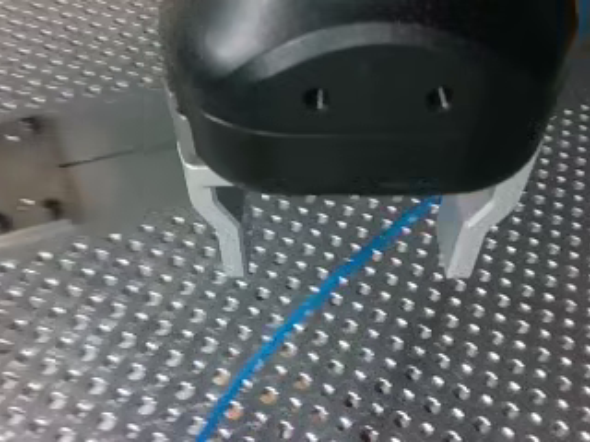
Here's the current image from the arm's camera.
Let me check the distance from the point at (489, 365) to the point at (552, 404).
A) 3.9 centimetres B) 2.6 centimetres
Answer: A)
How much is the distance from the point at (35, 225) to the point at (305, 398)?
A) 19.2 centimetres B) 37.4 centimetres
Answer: A)
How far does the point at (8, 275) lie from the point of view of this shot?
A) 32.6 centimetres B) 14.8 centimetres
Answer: A)
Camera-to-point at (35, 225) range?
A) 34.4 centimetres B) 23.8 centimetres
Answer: A)
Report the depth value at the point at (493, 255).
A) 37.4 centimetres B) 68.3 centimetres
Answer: A)
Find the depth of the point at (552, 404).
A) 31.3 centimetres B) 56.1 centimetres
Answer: A)
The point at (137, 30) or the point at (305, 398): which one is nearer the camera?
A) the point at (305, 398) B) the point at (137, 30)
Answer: A)
